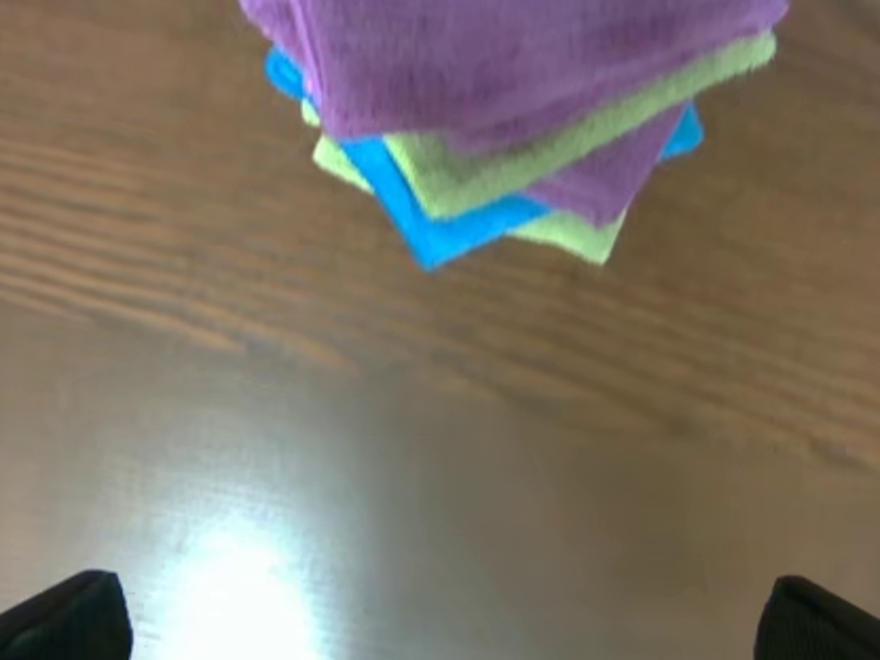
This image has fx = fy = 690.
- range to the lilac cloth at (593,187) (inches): 11
